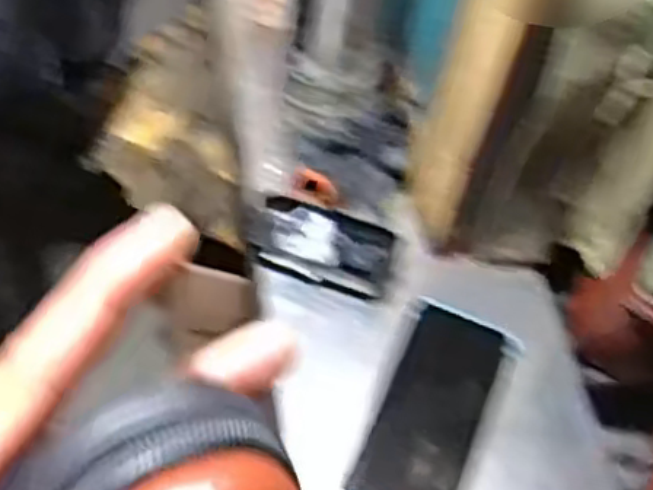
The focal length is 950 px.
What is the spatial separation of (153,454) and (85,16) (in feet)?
2.465

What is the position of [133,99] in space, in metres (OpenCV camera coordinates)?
(-0.229, -0.172, 1.128)

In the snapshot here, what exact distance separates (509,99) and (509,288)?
168 mm

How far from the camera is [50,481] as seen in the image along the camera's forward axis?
0.213 meters

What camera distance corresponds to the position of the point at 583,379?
69.0 centimetres

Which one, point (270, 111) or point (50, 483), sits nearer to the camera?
point (50, 483)

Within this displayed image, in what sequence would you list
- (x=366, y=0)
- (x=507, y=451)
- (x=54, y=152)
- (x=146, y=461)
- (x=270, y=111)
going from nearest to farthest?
(x=146, y=461) → (x=507, y=451) → (x=366, y=0) → (x=270, y=111) → (x=54, y=152)

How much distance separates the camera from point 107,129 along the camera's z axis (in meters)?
1.113

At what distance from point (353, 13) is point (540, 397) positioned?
300mm

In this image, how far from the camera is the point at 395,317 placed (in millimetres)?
663

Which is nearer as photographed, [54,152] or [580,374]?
[580,374]

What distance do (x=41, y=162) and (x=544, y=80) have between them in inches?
26.61

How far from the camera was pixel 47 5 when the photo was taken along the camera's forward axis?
84.2cm

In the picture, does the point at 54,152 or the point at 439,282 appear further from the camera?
the point at 54,152

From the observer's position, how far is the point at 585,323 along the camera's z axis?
70.5 cm

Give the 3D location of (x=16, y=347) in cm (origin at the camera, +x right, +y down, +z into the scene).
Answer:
(-7.2, 2.4, 21.9)

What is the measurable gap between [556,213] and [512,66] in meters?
0.159

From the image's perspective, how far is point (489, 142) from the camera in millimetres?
608

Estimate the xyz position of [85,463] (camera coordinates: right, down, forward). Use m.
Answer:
(-0.055, 0.049, 0.212)

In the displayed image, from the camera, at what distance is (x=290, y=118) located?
0.743 m

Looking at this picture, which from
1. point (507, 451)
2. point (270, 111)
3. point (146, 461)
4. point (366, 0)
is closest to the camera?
point (146, 461)

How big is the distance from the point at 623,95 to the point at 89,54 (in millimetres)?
541

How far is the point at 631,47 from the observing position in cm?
54.8
